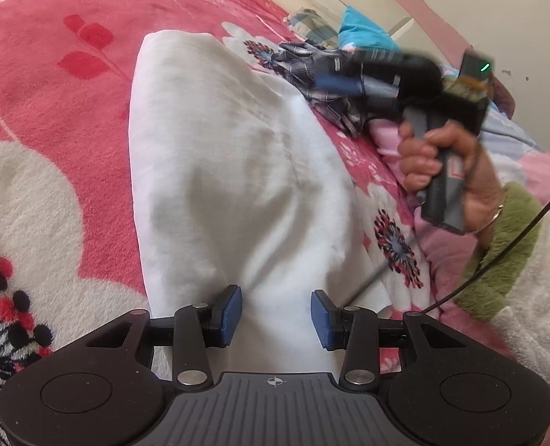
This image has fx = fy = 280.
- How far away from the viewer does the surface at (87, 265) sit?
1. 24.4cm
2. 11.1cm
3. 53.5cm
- 2
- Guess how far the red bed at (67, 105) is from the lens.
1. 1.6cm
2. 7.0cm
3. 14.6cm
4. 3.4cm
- 3
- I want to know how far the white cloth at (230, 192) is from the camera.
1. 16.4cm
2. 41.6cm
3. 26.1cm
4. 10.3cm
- 1
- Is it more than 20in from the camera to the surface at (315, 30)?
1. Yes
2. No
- 1
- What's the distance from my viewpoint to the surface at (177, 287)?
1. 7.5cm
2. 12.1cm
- 2
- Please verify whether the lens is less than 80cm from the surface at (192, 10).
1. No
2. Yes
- 2
